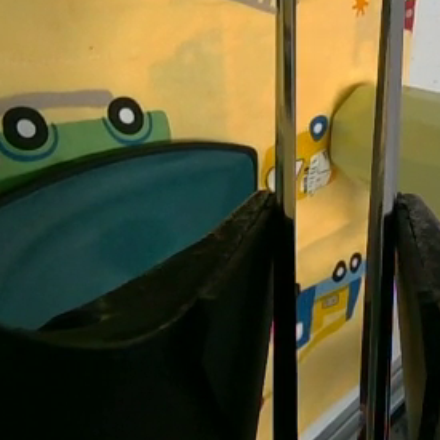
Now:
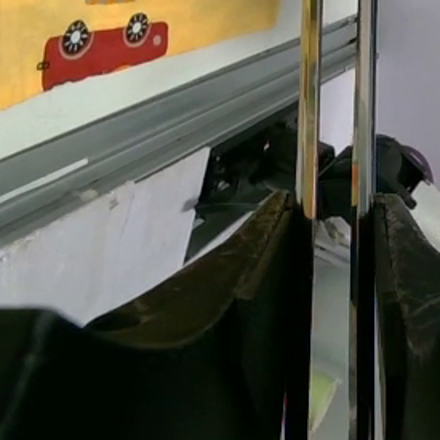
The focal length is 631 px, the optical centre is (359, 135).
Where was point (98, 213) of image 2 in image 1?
out of view
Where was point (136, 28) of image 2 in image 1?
out of view
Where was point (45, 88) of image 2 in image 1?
out of view
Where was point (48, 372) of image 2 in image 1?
on the gripper
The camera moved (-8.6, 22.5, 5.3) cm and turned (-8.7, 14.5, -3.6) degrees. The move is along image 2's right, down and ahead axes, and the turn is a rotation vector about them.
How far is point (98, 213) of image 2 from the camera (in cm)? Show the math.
Same point in image 1: out of view, so can't triangulate
Depth ≈ 39.8 cm
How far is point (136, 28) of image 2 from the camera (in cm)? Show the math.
Same point in image 1: out of view, so can't triangulate
Depth ≈ 36.8 cm
